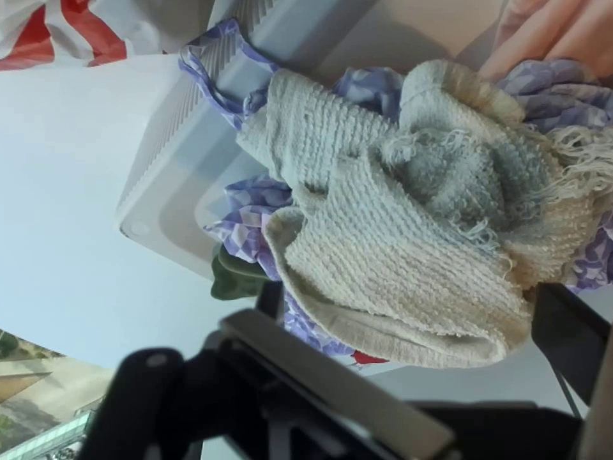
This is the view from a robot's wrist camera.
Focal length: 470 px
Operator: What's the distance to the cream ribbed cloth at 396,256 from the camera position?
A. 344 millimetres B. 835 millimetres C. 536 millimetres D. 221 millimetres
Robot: D
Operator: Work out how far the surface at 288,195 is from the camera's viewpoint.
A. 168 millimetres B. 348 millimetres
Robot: B
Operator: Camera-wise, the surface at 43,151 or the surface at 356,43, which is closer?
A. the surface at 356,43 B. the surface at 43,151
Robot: A
